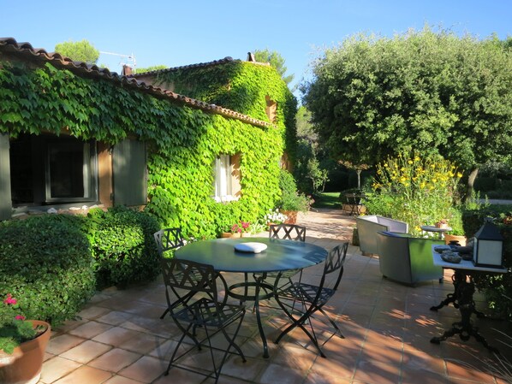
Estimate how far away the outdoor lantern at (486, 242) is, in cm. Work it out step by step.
Opposite edges: (488, 218), (486, 267)
Physical span ~ 41.5 cm
Span in the image = sqrt((488 - 486)**2 + (267 - 218)**2) = 49 px
Focal length ~ 350 px
Distance = focal length * physical span / span in the image = 350 * 41.5 / 49 = 296.4 cm
